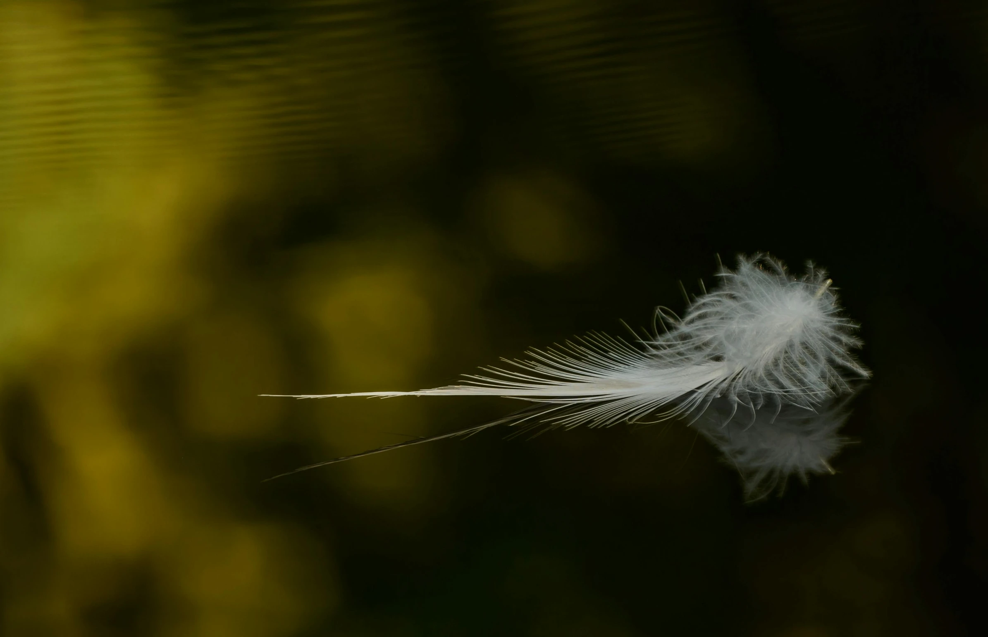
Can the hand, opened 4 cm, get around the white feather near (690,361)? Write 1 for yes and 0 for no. 1
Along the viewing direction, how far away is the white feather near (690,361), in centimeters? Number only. 13
